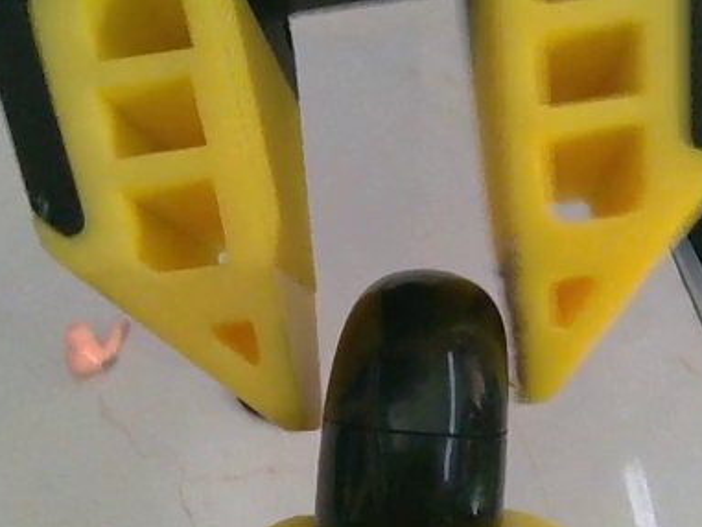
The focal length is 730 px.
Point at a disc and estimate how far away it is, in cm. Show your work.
Pixel: (413, 468)
Edges: (320, 468), (503, 481)
Apparent span = √((503 − 320)² + (481 − 468)²) = 183 px
Real span ≈ 1.9 cm
Distance = focal length × real span ÷ apparent span = 730 × 1.9 ÷ 183 = 7.6 cm
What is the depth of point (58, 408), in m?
0.30
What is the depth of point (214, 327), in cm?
8.5
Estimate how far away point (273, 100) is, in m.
0.10
